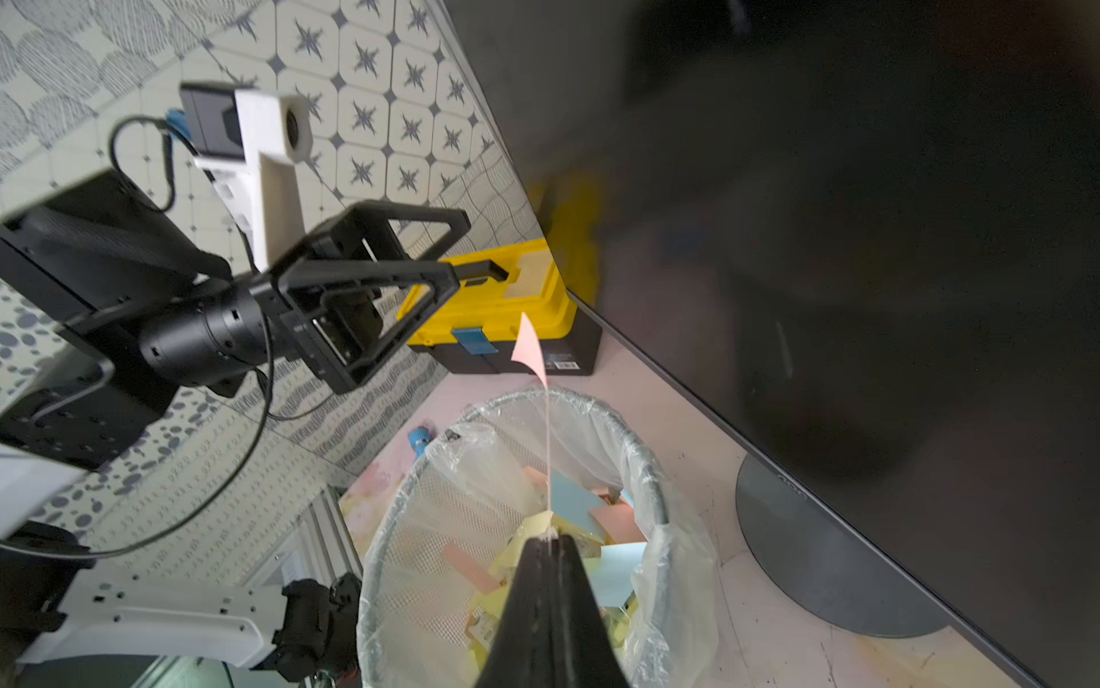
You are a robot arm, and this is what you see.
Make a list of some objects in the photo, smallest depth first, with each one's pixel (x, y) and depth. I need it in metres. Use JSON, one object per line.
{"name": "blue sticky note", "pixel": [635, 554], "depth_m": 0.337}
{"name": "pink sticky note", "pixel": [462, 562], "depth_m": 0.357}
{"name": "white trash bin", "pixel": [470, 489], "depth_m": 0.369}
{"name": "blue sticky note", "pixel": [572, 502], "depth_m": 0.383}
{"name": "pink sticky note", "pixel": [617, 520], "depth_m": 0.386}
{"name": "yellow toolbox", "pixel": [476, 331], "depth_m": 0.618}
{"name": "small blue object", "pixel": [474, 340], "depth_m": 0.645}
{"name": "small blue object", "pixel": [419, 438], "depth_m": 0.712}

